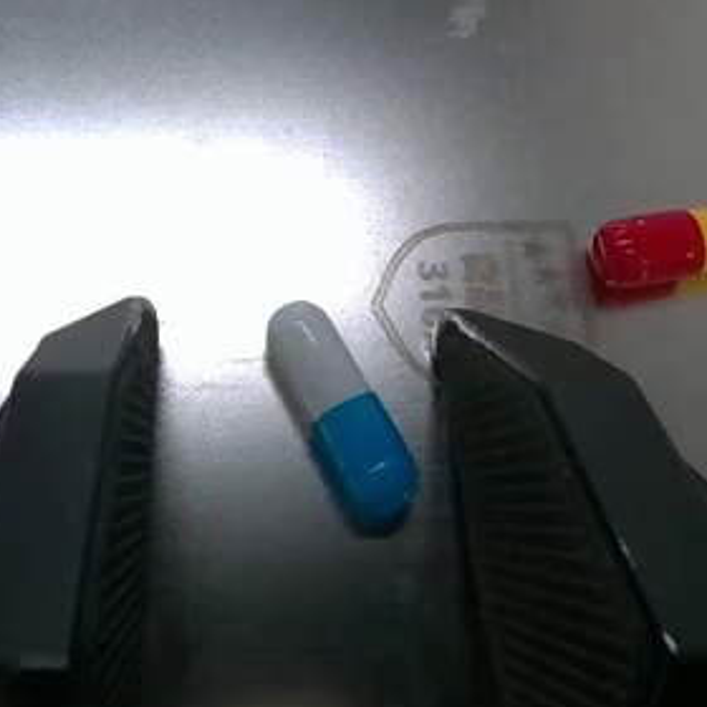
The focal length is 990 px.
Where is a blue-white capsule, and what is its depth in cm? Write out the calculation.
Pixel: (364, 460)
Opposite edges: (283, 306), (398, 523)
Span in the image = √((398 − 283)² + (523 − 306)²) = 246 px
Real span ≈ 2.5 cm
Distance from the camera = focal length × real span / span in the image = 990 × 2.5 / 246 = 10.1 cm
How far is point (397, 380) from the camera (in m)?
0.103
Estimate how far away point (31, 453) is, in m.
0.071
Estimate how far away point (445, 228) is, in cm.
11.0
